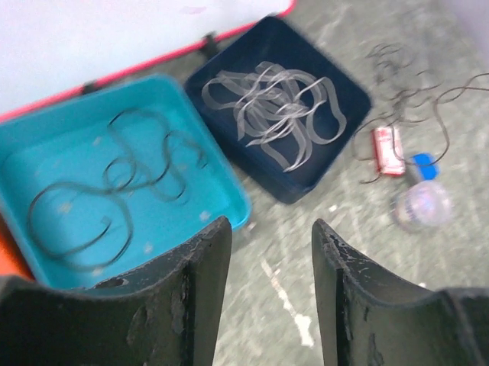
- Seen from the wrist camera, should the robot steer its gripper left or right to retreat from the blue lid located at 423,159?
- Left
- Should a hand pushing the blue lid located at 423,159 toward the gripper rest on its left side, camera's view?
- No
